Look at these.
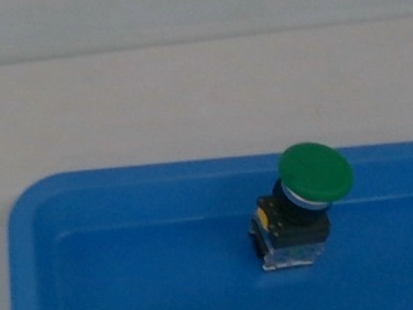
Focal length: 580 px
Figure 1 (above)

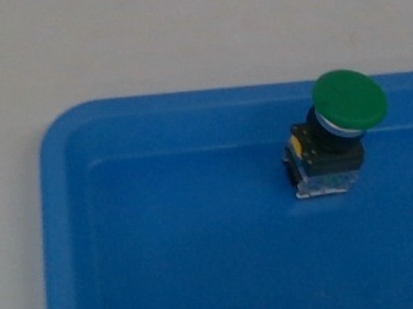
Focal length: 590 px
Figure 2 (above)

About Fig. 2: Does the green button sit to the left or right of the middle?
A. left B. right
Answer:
B.
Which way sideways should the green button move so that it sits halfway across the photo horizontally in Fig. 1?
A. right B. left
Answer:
B.
